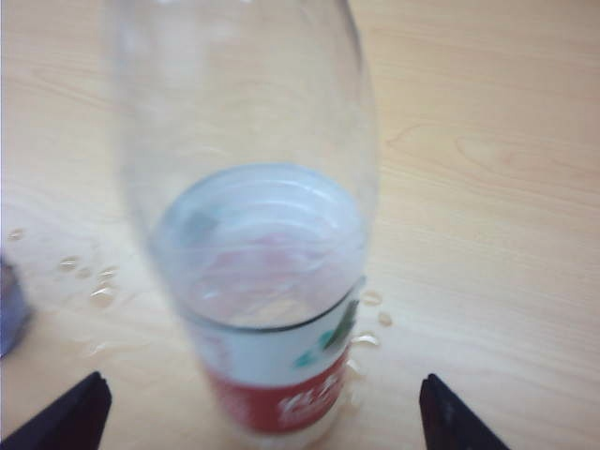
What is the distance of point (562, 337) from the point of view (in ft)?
0.823

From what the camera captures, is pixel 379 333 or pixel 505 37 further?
pixel 505 37

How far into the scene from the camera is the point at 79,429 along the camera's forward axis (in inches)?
3.41

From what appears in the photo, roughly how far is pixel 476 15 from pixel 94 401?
0.612 meters

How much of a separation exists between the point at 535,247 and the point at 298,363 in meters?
0.235

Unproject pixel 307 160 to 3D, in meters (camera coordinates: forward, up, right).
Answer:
(0.355, 0.053, 0.002)

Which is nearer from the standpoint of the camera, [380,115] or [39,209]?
[39,209]

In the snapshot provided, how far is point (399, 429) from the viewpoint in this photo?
0.215 metres

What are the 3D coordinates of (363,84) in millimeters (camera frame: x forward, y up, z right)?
(432, 141, 59)

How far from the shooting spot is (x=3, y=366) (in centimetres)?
23.1

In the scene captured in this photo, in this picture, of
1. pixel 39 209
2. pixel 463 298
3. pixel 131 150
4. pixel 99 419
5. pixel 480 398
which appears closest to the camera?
pixel 99 419

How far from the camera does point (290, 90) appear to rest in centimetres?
42.9

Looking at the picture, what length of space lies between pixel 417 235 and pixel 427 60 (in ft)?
0.847

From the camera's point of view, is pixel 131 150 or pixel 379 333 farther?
pixel 131 150

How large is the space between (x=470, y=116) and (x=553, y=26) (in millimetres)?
256

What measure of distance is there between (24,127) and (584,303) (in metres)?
0.451

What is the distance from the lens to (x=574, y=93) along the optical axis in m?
0.430

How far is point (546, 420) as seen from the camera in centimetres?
22.0

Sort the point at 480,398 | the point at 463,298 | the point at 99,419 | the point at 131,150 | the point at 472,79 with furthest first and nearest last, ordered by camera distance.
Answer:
the point at 472,79 > the point at 131,150 > the point at 463,298 > the point at 480,398 > the point at 99,419

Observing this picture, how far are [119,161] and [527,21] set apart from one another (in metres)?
0.521

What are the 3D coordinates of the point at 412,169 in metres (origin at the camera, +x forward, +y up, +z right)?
(0.348, 0.044, 0.087)

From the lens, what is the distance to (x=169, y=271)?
0.264 m

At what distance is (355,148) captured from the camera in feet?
1.195
